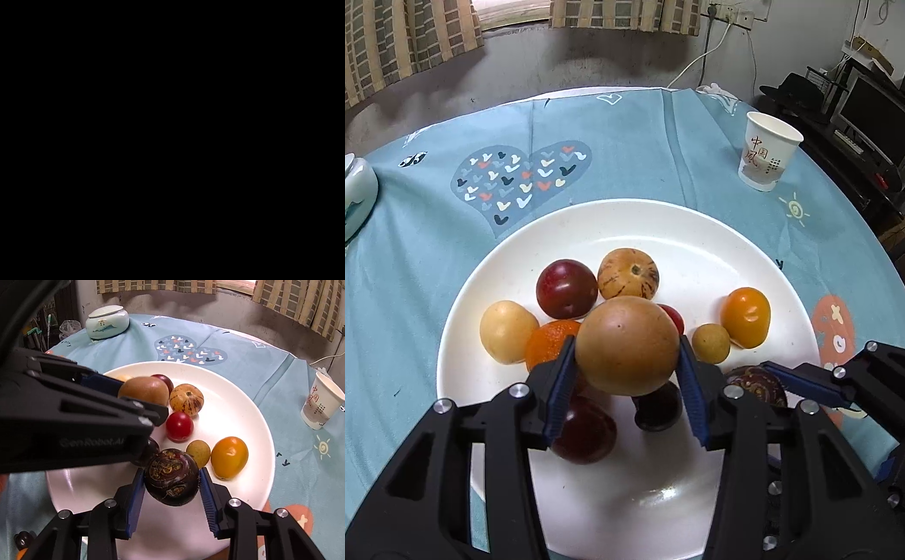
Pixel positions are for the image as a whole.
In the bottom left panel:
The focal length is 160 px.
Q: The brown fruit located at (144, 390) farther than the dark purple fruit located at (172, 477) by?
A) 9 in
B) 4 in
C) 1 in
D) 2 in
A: C)
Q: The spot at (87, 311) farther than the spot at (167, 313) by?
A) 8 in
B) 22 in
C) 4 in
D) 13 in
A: A)
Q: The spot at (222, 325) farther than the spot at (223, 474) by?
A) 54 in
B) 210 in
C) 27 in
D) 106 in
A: C)
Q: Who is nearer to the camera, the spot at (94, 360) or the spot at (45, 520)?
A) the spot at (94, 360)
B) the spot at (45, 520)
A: B)
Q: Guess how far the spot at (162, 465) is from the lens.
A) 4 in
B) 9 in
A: A)
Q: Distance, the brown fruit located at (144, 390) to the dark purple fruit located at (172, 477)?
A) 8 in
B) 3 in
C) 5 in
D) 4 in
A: B)
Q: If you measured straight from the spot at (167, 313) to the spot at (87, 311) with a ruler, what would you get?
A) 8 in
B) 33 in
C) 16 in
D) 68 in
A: B)
